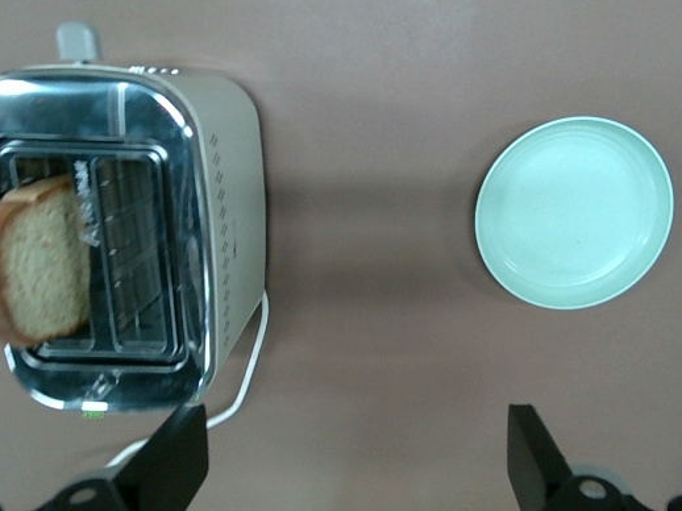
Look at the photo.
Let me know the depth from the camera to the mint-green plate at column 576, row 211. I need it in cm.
52.5 cm.
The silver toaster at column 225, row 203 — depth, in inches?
15.2 in.
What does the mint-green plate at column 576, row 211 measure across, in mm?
202 mm.
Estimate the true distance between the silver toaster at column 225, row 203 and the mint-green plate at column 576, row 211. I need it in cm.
34.5 cm.
